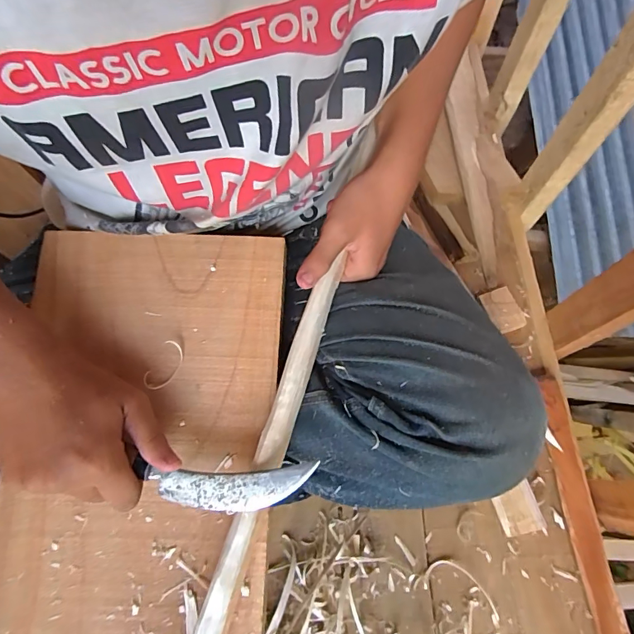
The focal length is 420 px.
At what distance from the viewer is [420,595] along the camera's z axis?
1.477 ft

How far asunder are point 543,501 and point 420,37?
0.482 m

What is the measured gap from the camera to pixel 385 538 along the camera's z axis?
0.472 metres

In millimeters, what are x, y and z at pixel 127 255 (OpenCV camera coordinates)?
(-161, -53, 352)

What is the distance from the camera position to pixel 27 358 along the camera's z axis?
0.886 feet

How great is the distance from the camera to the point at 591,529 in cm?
44.8

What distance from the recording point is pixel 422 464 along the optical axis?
29.0cm

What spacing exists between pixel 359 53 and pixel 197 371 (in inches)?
9.89

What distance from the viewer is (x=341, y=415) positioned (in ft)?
1.016

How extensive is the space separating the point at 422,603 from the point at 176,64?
1.727 ft

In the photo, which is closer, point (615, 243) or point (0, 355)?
point (0, 355)

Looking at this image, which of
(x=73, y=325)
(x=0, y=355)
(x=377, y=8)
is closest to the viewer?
(x=377, y=8)

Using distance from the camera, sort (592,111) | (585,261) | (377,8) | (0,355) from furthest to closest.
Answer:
(585,261) > (592,111) > (0,355) > (377,8)

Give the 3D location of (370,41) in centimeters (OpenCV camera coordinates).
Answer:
(3.1, -16.3, 24.2)

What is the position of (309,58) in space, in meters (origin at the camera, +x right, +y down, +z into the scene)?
(-0.004, -0.143, 0.227)

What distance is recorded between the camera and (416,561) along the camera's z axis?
463 millimetres

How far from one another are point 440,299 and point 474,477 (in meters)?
0.135

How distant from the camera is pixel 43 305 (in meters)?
0.340

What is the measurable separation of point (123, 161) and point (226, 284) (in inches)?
4.61

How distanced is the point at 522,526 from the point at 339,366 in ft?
0.990

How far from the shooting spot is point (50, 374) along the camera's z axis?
10.77 inches

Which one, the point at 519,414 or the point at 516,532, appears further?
the point at 516,532

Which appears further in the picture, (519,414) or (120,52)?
(519,414)
